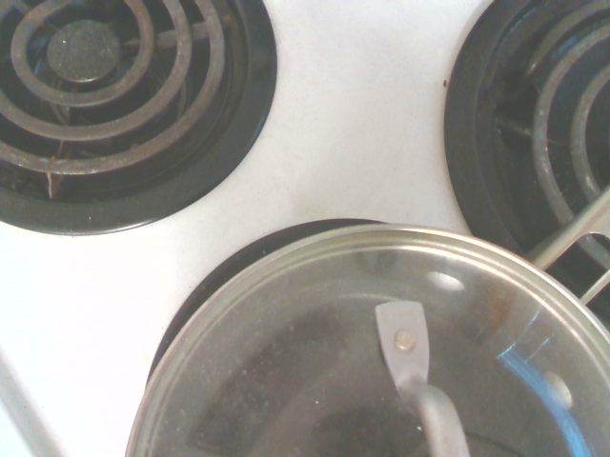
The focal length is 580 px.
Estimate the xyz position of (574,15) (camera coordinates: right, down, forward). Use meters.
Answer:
(0.143, -0.111, 0.311)

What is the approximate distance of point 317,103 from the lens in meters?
0.30

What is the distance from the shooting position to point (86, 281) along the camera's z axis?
27.1 centimetres

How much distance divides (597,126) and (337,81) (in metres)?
0.13

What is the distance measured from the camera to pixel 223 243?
28.0 cm

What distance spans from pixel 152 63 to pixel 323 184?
106 mm

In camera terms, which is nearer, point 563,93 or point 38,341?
point 38,341

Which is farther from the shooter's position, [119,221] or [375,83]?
[375,83]

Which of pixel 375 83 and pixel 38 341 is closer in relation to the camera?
pixel 38 341

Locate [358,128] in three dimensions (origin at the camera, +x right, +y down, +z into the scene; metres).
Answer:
(0.027, -0.050, 0.301)

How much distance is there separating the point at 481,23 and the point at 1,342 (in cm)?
28.6

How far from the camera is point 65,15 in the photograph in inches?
11.73

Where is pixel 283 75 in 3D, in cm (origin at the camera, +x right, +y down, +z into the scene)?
(-1.2, -7.8, 30.4)

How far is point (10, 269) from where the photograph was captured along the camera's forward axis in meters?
0.27

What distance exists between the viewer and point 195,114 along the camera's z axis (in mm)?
285

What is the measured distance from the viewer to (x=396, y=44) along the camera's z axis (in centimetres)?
31.4

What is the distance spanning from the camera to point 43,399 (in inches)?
10.12

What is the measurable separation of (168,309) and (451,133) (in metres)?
0.17

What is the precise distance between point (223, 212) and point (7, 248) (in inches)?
3.96

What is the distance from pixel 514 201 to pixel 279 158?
0.389 ft

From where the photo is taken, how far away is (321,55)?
309 mm
